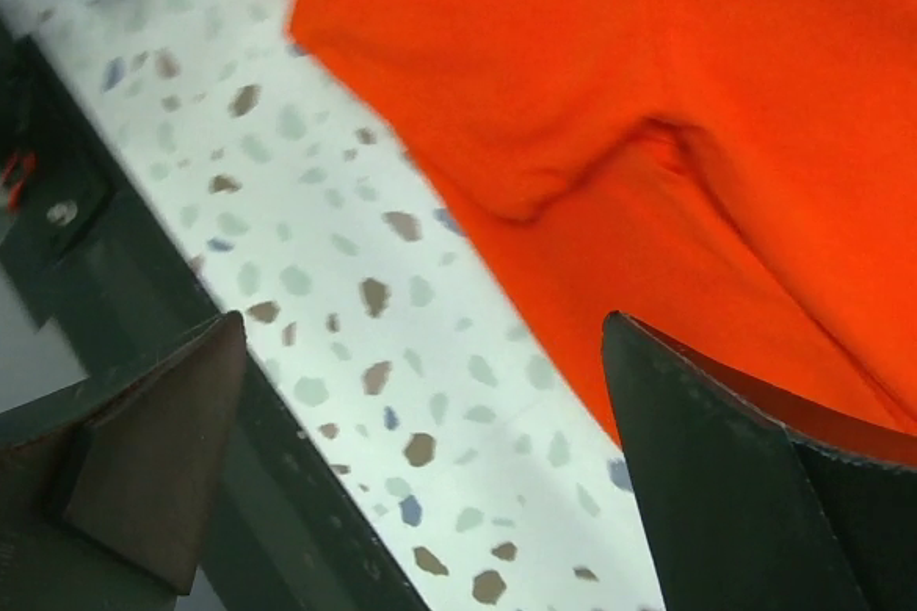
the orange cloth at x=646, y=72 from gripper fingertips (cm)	15.4
